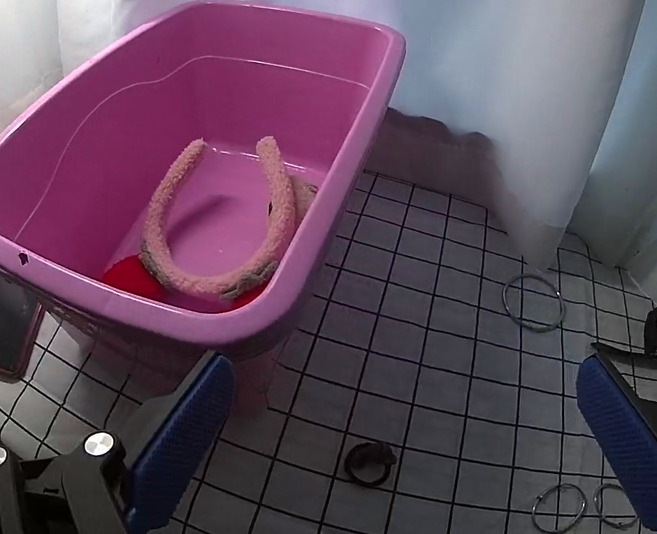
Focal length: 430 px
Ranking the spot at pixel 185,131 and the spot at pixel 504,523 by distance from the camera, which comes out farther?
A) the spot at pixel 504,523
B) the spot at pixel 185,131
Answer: B
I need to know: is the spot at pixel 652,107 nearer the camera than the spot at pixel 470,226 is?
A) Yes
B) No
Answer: A
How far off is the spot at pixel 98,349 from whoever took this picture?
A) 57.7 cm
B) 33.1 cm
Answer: B
